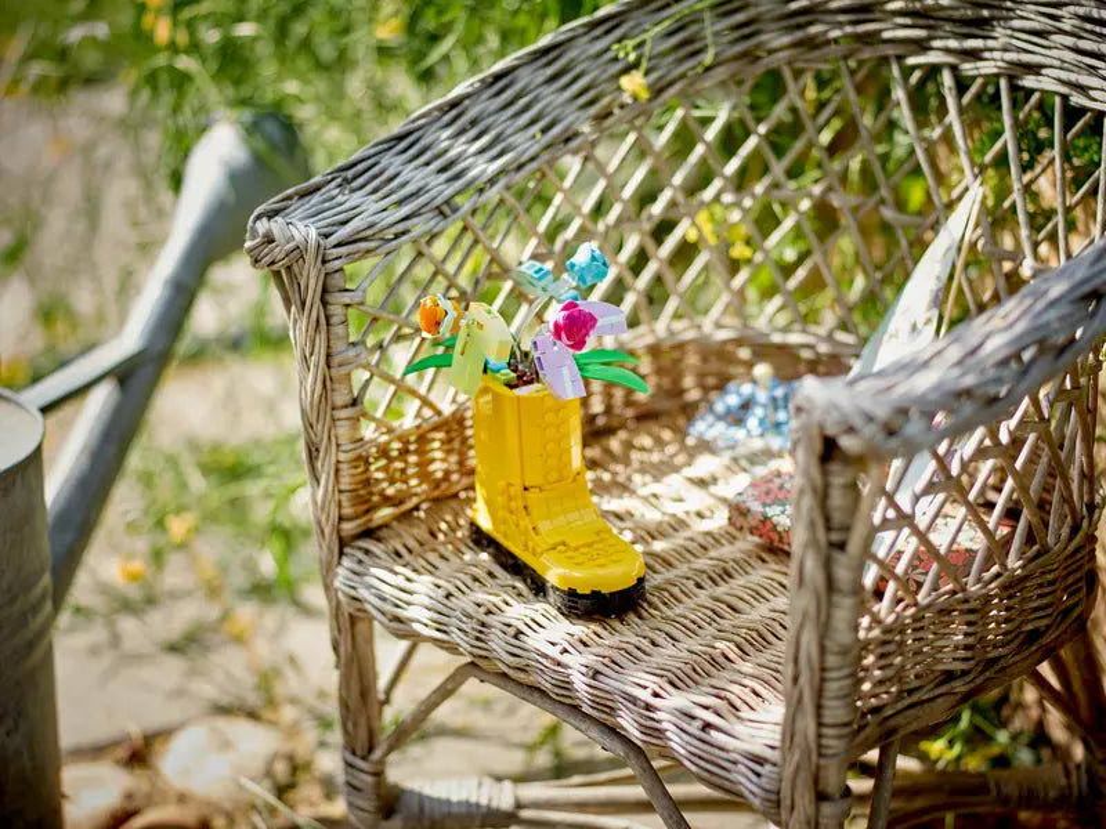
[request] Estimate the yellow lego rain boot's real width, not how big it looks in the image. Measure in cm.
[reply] 7.0 cm
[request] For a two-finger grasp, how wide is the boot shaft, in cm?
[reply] 7.0 cm
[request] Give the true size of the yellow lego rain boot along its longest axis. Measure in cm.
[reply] 15.4 cm
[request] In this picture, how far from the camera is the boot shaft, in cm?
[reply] 101.9 cm
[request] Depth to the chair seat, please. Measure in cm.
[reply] 96.0 cm
